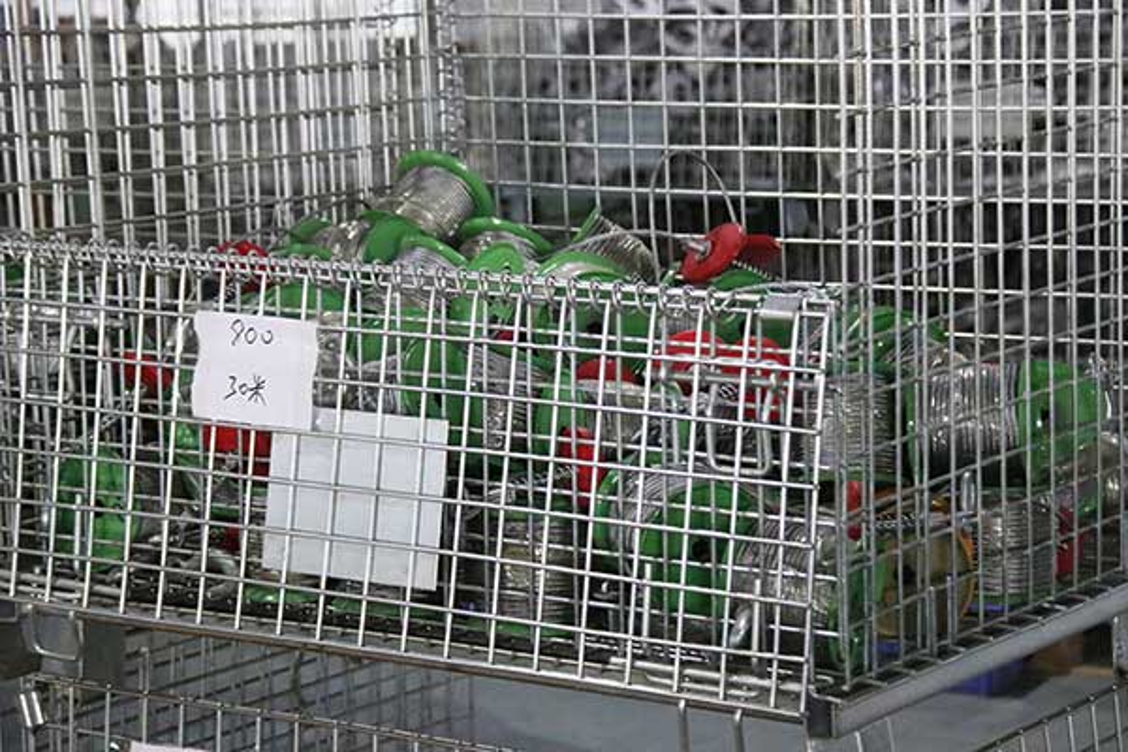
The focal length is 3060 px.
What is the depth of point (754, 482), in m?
1.985
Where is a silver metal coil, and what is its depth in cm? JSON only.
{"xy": [529, 555], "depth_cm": 213.3}
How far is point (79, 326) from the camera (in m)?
2.300
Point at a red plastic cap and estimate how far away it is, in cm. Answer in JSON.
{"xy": [585, 463], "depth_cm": 203.5}
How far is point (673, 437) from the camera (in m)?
2.037
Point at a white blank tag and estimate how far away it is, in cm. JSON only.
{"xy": [360, 504], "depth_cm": 216.0}
